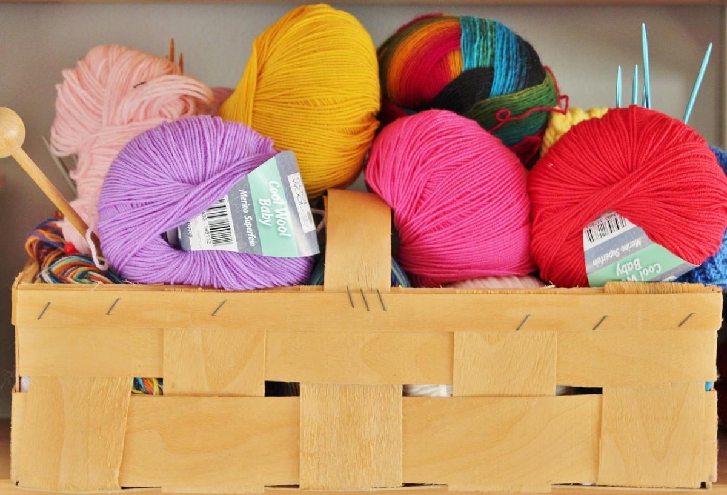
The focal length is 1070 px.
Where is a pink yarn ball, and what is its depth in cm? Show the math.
Location: (115, 115)
Endpoints: (59, 224), (159, 57)
Size in the image = sqrt((159 - 59)^2 + (224 - 57)^2) = 195 px
Physical size ≈ 9.2 cm
Distance from the camera = focal length * physical size / size in the image = 1070 * 9.2 / 195 = 50.5 cm
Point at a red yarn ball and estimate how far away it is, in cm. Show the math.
Location: (451, 199)
Endpoints: (399, 119), (502, 274)
Size in the image = sqrt((502 - 399)^2 + (274 - 119)^2) = 186 px
Physical size ≈ 8.4 cm
Distance from the camera = focal length * physical size / size in the image = 1070 * 8.4 / 186 = 48.3 cm
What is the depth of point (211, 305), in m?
0.460
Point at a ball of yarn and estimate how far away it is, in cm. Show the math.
Location: (178, 197)
Endpoints: (136, 137), (245, 288)
Size in the image = sqrt((245 - 136)^2 + (288 - 137)^2) = 186 px
Physical size ≈ 8.0 cm
Distance from the camera = focal length * physical size / size in the image = 1070 * 8.0 / 186 = 46.0 cm
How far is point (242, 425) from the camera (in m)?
0.464
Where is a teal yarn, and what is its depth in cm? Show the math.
Location: (468, 77)
Endpoints: (379, 47), (554, 106)
Size in the image = sqrt((554 - 379)^2 + (106 - 47)^2) = 185 px
Physical size ≈ 8.8 cm
Distance from the camera = focal length * physical size / size in the image = 1070 * 8.8 / 185 = 50.9 cm
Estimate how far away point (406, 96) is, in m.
0.523
